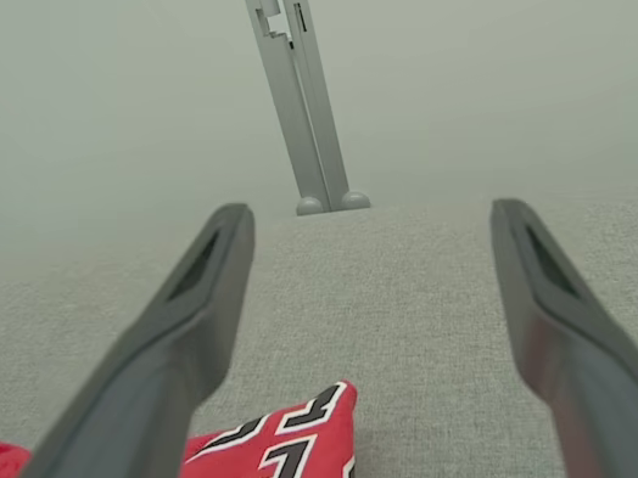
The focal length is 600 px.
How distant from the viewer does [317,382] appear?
1.056 feet

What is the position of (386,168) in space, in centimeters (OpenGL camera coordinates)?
(9.0, 9.5, -80.1)

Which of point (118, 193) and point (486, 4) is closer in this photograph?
point (486, 4)

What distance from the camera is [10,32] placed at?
2.619 ft

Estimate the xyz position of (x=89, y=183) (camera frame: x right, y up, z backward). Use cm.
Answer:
(-34.3, 8.5, -90.8)

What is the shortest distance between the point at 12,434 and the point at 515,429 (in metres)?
0.26

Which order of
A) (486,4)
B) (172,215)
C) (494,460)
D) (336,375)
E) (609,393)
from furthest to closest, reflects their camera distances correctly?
(172,215) → (486,4) → (336,375) → (494,460) → (609,393)

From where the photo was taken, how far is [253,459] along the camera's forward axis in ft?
0.82

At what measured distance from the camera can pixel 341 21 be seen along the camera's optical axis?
2.323ft

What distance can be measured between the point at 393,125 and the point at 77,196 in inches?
19.54

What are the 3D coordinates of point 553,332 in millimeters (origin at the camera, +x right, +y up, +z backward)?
(31, -12, -80)

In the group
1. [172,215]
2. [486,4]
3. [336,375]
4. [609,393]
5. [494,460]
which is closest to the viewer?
[609,393]

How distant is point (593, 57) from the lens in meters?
0.67

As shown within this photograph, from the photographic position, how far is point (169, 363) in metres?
0.08

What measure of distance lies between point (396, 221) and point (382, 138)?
338 millimetres

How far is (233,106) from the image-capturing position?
799 mm

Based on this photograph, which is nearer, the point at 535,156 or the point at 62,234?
the point at 535,156

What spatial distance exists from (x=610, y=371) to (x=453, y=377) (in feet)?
0.78

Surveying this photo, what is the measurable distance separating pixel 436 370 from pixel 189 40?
0.60m

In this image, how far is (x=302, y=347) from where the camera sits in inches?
13.74

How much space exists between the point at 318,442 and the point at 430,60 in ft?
1.87

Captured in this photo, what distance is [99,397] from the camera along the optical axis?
0.245 ft
